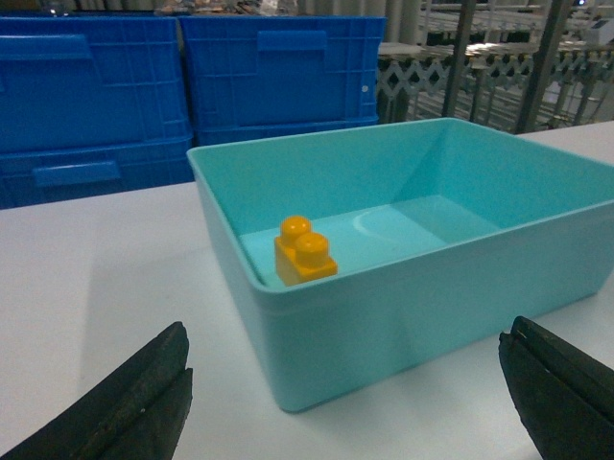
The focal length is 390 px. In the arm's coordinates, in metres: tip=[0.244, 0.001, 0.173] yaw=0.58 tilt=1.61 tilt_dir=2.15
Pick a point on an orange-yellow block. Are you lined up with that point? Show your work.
Orange-yellow block: at (304, 250)
Where the gripper would land if it went straight down: below the image
Error right in the image ~ -0.015 m
Error up in the image ~ 0.168 m
Image right, in the arm's axes = (cos(yaw), sin(yaw)) = (cos(0.58), sin(0.58)) = (0.836, 0.548)
Image up, in the arm's axes = (-sin(yaw), cos(yaw)) = (-0.548, 0.836)
Move = error right * image right + error up * image up = -0.015 * (0.836, 0.548) + 0.168 * (-0.548, 0.836) = (-0.105, 0.132) m
New position = tip + move = (0.244, 0.001) + (-0.105, 0.132) = (0.139, 0.133) m
Distance to move = sqrt((-0.105)**2 + 0.132**2) = 0.169 m
Lined up (within 0.02 m)? 0.169 >= 0.02, so no
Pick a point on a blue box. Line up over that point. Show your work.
Blue box: at (404, 316)
Where the gripper would land if it went straight down: below the image
Error right in the image ~ 0.042 m
Error up in the image ~ 0.095 m
Image right, in the arm's axes = (cos(yaw), sin(yaw)) = (cos(0.58), sin(0.58)) = (0.836, 0.548)
Image up, in the arm's axes = (-sin(yaw), cos(yaw)) = (-0.548, 0.836)
Move = error right * image right + error up * image up = 0.042 * (0.836, 0.548) + 0.095 * (-0.548, 0.836) = (-0.017, 0.102) m
New position = tip + move = (0.244, 0.001) + (-0.017, 0.102) = (0.227, 0.103) m
Distance to move = sqrt((-0.017)**2 + 0.102**2) = 0.103 m
Lined up before the move (within 0.02 m)? 0.103 >= 0.02, so no
